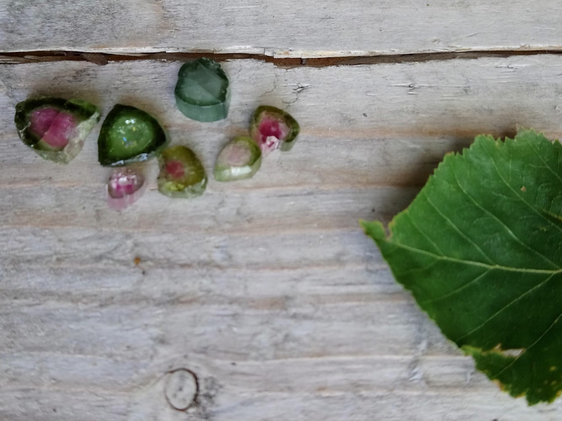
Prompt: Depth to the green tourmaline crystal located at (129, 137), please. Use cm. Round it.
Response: 14 cm

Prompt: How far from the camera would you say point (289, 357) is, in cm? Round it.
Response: 14 cm

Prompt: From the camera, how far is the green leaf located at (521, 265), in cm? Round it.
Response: 14 cm

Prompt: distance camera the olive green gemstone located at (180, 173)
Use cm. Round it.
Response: 14 cm

